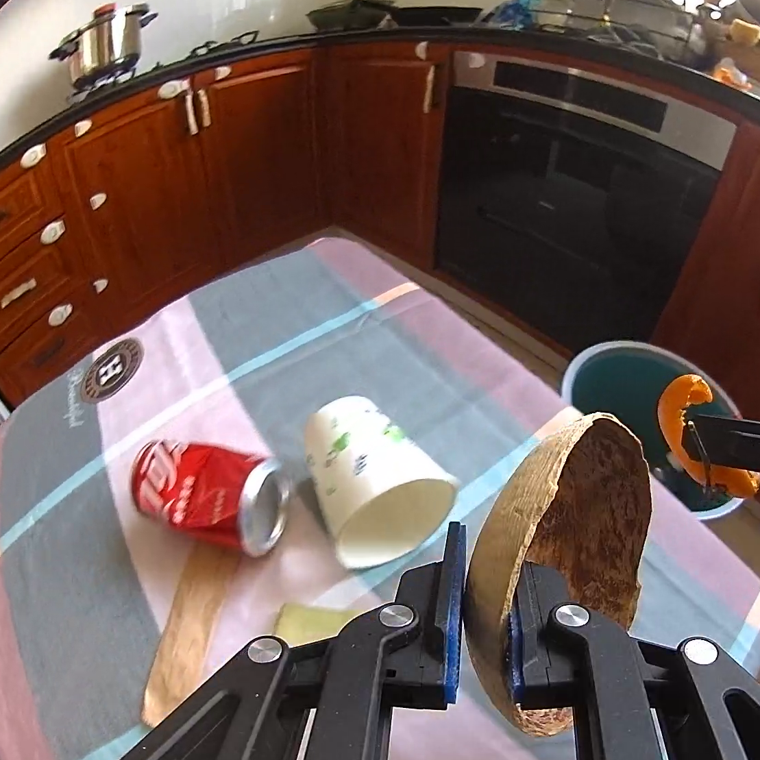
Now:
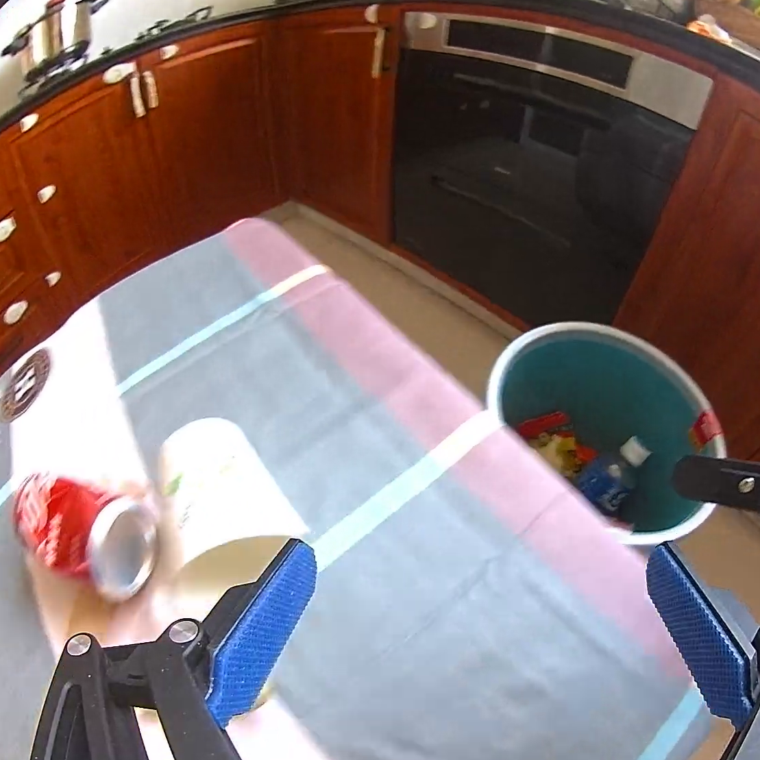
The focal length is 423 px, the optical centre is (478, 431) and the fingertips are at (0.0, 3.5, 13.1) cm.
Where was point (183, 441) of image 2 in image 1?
[339, 409]
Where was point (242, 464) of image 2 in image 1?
[397, 431]
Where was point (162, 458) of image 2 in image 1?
[314, 425]
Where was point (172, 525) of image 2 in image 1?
[343, 476]
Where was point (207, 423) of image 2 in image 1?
[358, 399]
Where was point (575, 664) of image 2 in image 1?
[656, 598]
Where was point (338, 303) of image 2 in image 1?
[437, 314]
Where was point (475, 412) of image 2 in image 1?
[564, 406]
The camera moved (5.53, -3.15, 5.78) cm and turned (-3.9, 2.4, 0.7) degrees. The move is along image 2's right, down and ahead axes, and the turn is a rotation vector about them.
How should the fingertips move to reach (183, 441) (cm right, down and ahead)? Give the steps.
Same point in image 1: (339, 409)
Lens distortion: too large to triangulate
Estimated depth: about 17.0 cm
Right of the camera: about -14.4 cm
Down from the camera: about 0.5 cm
From the fingertips = (right, down, depth) - fingertips = (-14.4, 0.5, 17.0) - (0.0, 3.5, 13.1) = (-14.4, -3.0, 3.9) cm
Between the fingers? no
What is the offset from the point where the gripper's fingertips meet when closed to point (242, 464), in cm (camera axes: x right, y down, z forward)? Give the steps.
Same point in image 1: (397, 431)
Lens distortion: too large to triangulate
Estimated depth: about 17.7 cm
Right of the camera: about -11.1 cm
Down from the camera: about 1.5 cm
From the fingertips = (right, down, depth) - fingertips = (-11.1, 1.5, 17.7) - (0.0, 3.5, 13.1) = (-11.1, -2.0, 4.6) cm
Between the fingers? no
